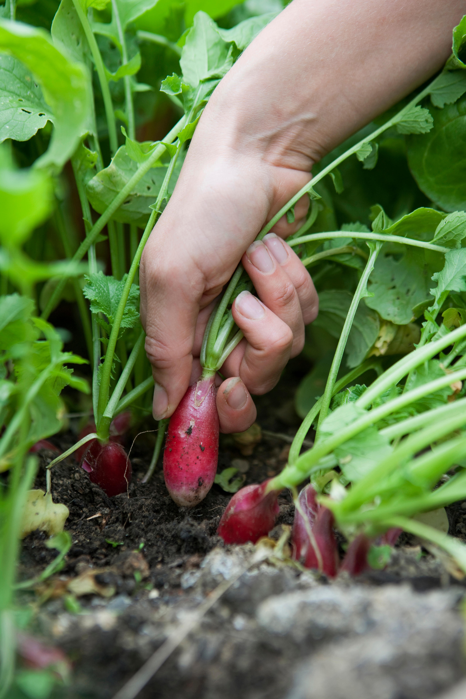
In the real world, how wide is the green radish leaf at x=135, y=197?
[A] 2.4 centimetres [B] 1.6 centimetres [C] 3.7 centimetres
[C]
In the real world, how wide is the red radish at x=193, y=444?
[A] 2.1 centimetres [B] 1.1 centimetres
[A]
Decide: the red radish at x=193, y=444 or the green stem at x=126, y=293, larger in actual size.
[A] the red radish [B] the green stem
[B]
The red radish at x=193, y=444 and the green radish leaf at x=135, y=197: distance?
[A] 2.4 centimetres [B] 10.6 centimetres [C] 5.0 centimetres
[B]
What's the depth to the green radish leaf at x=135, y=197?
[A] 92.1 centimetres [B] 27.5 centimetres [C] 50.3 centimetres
[B]
